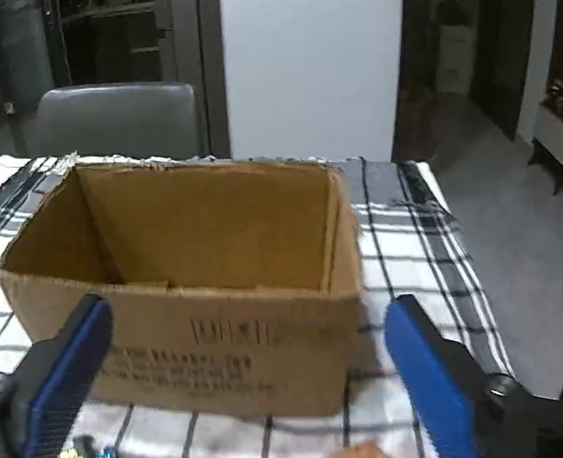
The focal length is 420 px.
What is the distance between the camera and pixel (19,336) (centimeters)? Roughly 36.2 centimetres.
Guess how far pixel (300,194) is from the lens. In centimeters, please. Somewhere near 34.8 centimetres.
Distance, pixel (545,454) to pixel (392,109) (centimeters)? They're about 143.9 centimetres apart.
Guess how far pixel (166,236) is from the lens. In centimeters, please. 37.8 centimetres, roughly.
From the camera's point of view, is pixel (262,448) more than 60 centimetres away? No.
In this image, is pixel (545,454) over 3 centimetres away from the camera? Yes.
